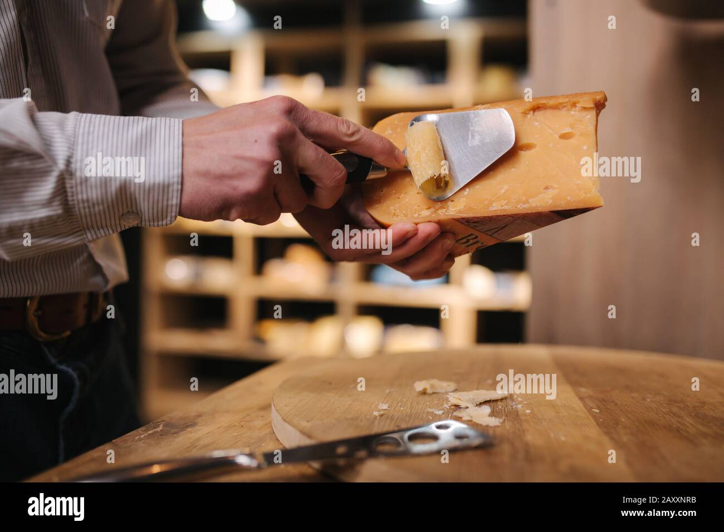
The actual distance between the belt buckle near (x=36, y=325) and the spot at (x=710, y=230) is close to 34.4 inches.
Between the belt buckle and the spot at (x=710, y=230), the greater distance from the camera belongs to the spot at (x=710, y=230).
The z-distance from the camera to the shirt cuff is 23.7 inches.
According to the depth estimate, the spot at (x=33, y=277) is 27.2 inches from the camera.
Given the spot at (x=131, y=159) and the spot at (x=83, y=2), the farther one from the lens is the spot at (x=83, y=2).
